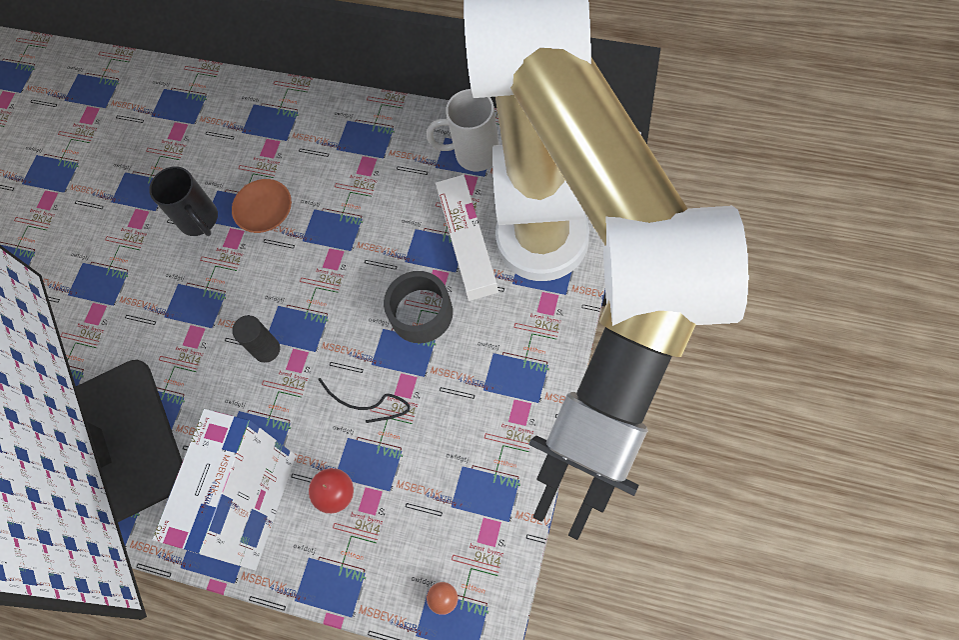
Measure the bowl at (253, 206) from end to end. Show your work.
Actual size ≈ 9.2 cm
Endpoints: (232, 206), (290, 206)
Size in the image = 290 − 232 = 58 px
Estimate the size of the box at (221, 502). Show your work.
Actual size ≈ 16.1 cm
Endpoints: (203, 555), (250, 421)
Size in the image = √((250 − 203)² + (555 − 421)²) = 142 px
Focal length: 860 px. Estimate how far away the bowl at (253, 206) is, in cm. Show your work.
Distance = focal length × actual size ÷ size in the image = 860 × 9.2 ÷ 58 = 136.4 cm
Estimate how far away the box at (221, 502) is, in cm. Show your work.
Distance = focal length × actual size ÷ size in the image = 860 × 16.1 ÷ 142 = 97.5 cm
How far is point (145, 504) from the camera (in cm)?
119.1
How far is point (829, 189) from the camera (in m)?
2.075
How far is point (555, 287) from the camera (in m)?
1.261
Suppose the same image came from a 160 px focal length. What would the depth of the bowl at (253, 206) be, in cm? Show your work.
Distance = focal length × actual size ÷ size in the image = 160 × 9.2 ÷ 58 = 25.4 cm
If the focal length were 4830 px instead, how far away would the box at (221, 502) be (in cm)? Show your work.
Distance = focal length × actual size ÷ size in the image = 4830 × 16.1 ÷ 142 = 547.6 cm
